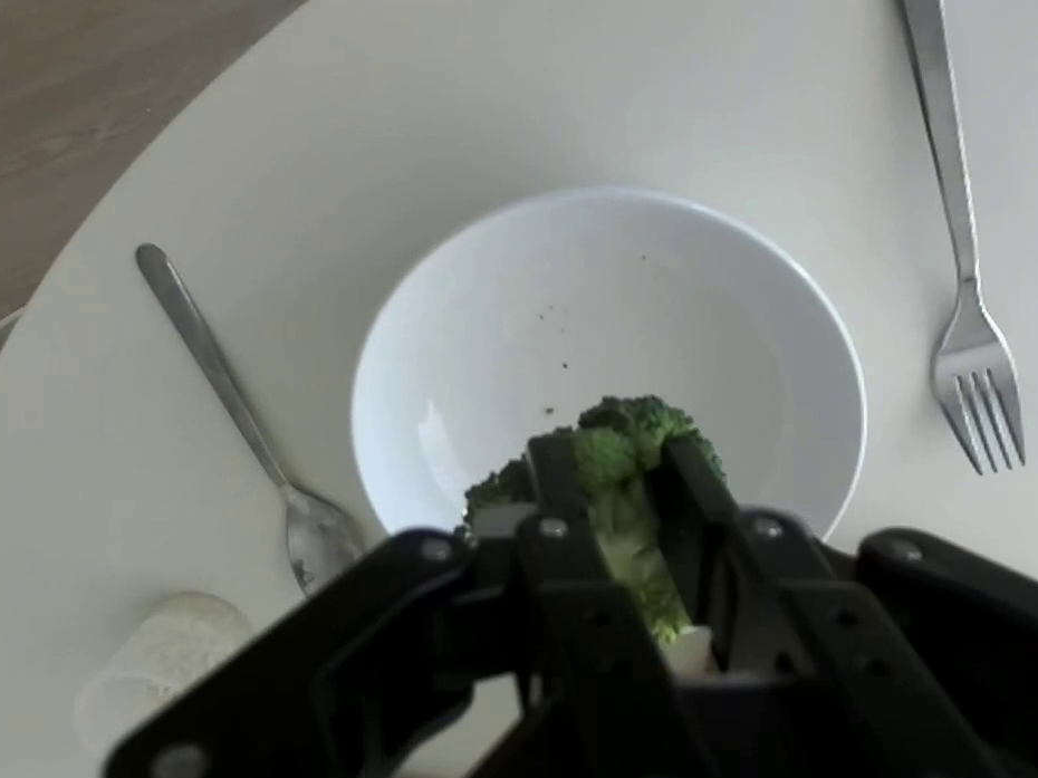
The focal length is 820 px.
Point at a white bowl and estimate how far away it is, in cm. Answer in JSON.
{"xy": [605, 291], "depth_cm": 32.1}
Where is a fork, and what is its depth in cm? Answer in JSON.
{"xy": [972, 364], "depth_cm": 31.4}
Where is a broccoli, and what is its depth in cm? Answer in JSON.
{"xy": [620, 433], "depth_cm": 17.2}
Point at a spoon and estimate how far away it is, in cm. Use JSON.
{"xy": [323, 543], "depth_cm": 38.6}
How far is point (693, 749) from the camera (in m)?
0.075
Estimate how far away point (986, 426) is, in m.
0.323
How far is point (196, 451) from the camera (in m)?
0.384
